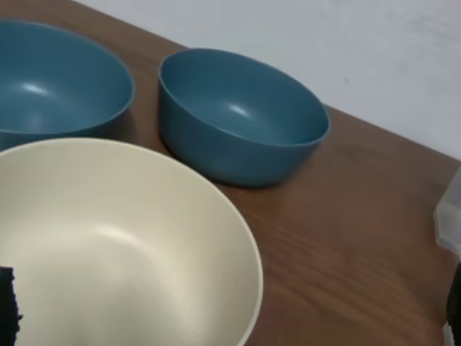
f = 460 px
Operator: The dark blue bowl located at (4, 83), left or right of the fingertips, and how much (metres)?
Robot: 0.195 m left
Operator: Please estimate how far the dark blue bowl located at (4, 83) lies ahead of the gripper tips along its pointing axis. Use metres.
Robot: 0.306 m
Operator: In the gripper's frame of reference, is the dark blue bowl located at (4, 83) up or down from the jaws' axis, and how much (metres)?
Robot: 0.068 m down
